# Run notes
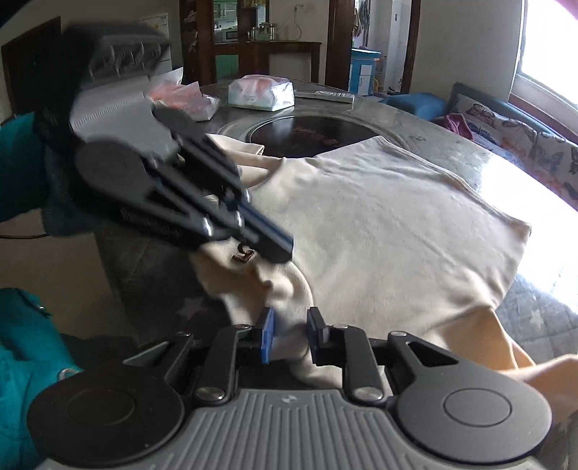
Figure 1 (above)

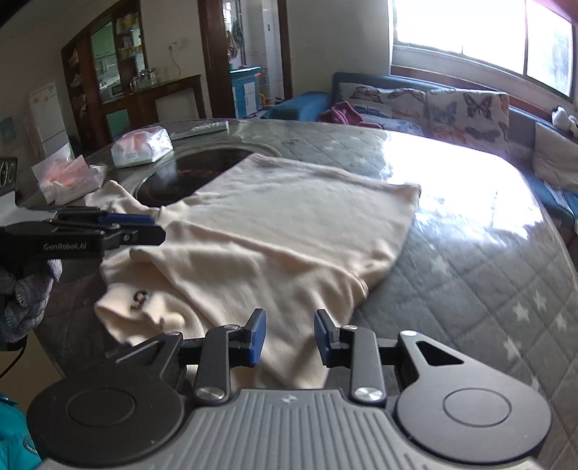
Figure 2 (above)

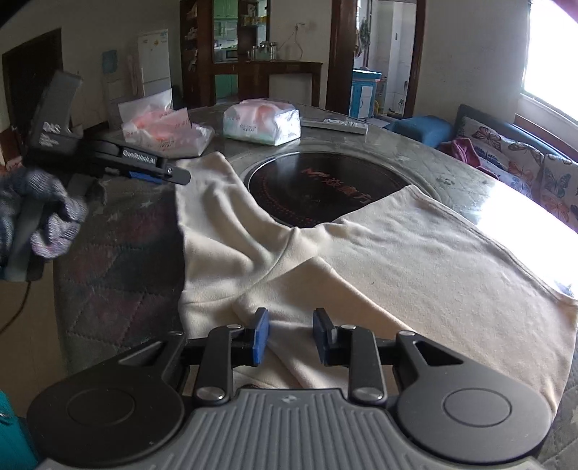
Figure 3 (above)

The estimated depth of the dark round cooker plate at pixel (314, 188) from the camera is 0.345m.
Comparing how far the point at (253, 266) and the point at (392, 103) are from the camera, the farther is the point at (392, 103).
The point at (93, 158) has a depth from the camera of 0.170m.
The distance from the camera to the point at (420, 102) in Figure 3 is 1.649m.
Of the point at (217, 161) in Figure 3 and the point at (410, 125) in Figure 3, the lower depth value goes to the point at (217, 161) in Figure 3.
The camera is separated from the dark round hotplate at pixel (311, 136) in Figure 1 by 0.432m.
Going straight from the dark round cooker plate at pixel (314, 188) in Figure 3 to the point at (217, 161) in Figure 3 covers 0.148m.
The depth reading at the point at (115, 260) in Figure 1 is 0.227m.
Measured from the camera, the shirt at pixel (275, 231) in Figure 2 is 0.286m away.
